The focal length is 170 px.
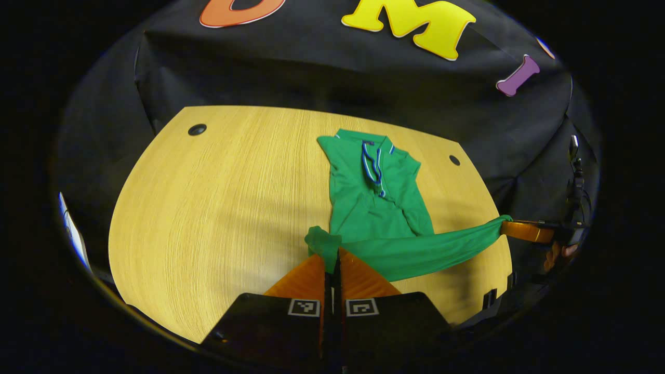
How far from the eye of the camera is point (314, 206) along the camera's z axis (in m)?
0.285

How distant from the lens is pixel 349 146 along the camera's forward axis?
37.2cm

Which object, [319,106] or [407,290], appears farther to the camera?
[319,106]

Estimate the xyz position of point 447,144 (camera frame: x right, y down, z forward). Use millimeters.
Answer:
(457, -201, 517)

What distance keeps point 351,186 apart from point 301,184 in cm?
9.4

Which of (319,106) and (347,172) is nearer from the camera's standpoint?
(347,172)

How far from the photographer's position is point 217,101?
35.4 centimetres

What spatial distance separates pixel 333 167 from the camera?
1.104 feet

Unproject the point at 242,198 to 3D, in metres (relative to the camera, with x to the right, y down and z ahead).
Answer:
(-0.156, 0.017, 0.265)

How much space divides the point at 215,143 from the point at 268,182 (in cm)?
20.4

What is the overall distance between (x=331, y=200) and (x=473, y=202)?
0.444m

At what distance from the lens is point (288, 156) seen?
342mm

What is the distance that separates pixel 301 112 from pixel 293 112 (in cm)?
2.4

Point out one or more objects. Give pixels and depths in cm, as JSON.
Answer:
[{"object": "wood-grain table", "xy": [217, 197], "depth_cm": 25.3}, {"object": "soft green shirt", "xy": [379, 208], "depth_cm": 29.6}]

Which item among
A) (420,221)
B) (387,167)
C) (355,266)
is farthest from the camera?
(387,167)

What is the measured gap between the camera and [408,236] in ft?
0.881

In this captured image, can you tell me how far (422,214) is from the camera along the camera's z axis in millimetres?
298

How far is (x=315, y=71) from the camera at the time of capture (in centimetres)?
33.0
